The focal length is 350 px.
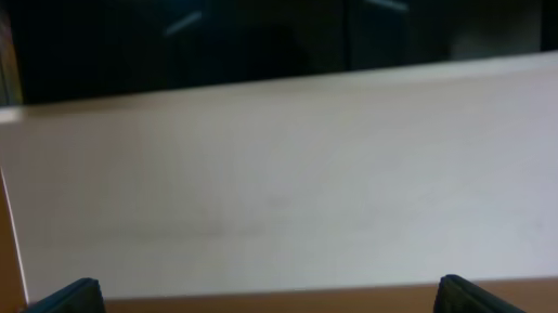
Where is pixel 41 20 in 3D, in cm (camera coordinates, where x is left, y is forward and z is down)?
(46.0, 67.8, -26.5)

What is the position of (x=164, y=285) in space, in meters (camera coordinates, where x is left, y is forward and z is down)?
(0.221, 0.660, 0.248)

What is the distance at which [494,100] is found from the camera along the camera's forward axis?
596 mm

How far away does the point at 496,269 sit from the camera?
2.061 ft

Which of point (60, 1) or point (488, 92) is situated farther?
point (60, 1)

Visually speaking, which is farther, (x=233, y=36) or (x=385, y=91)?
(x=233, y=36)

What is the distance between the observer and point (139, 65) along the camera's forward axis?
0.670m

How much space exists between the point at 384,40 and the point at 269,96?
228 millimetres

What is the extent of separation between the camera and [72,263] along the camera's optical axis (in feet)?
2.178

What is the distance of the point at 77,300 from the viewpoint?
0.080 meters

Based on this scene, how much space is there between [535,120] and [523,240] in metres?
0.211

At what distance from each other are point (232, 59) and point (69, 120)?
31.9 cm

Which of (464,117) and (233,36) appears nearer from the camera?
(464,117)

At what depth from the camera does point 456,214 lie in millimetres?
620

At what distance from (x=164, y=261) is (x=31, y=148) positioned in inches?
12.81

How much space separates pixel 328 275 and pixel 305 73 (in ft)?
1.229

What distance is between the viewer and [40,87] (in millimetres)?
689

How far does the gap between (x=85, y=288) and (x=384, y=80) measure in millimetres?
588

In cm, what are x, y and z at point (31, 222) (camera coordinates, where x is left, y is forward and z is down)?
(47.7, 66.0, 12.8)

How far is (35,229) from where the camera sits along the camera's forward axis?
0.661 metres

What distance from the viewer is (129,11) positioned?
2.174 feet
